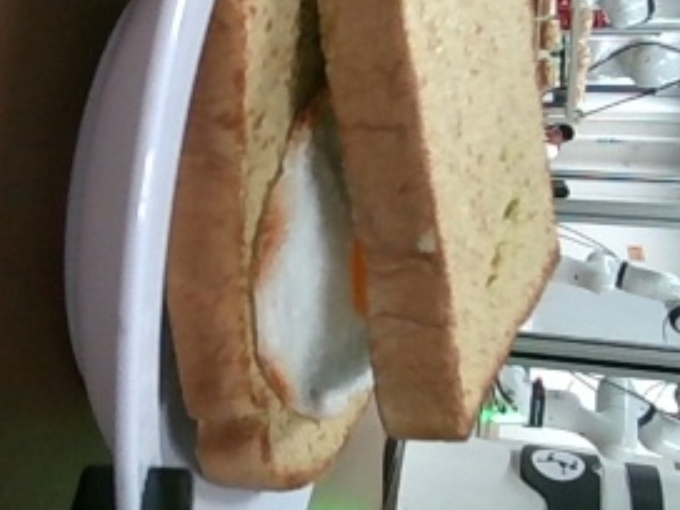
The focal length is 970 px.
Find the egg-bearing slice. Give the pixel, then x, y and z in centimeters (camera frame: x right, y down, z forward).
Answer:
[238, 231], at (-2.0, -0.5, 19.3)

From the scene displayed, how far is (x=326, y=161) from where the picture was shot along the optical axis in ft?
0.723

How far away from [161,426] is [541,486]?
57.7 centimetres

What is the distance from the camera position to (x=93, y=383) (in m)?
0.165

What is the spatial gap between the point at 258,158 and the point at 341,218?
0.134 feet

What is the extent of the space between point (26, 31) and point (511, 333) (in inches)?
5.67

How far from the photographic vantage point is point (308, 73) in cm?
20.9

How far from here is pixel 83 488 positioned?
0.149m

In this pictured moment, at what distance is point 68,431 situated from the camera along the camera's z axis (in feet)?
0.654

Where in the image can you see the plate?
(136, 131)

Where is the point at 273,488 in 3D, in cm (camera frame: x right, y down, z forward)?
(-1.5, 5.3, 22.3)

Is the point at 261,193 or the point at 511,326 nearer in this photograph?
the point at 261,193

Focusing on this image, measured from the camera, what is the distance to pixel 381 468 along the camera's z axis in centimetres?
71.8

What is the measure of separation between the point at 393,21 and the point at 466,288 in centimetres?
6.3

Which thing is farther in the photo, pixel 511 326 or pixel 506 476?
pixel 506 476

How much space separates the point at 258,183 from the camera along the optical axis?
19.7 cm

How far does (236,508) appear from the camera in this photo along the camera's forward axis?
23.9cm

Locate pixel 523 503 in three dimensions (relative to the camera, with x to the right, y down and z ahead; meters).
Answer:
(0.127, 0.175, 0.725)

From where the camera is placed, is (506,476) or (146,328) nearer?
(146,328)
